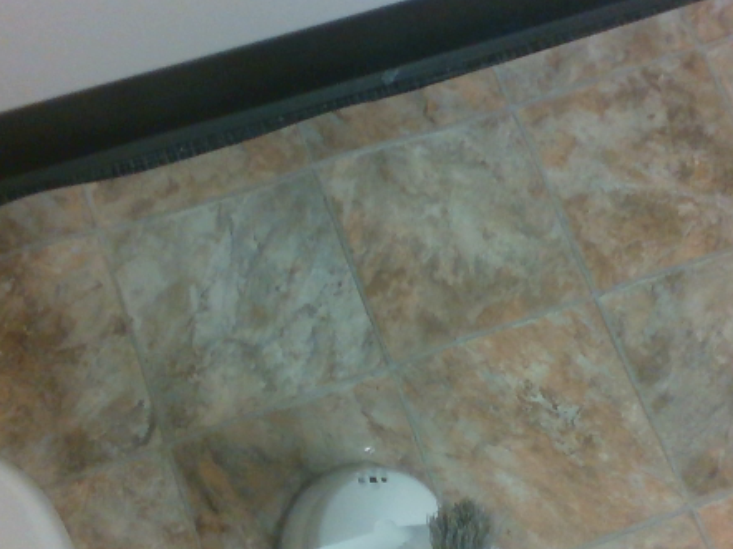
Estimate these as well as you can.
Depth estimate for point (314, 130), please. About 83.5 cm.
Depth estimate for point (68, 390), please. About 74.7 cm.
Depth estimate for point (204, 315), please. About 77.4 cm.
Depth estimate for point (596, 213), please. About 82.8 cm.
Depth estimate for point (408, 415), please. About 75.9 cm.
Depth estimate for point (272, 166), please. About 82.5 cm.
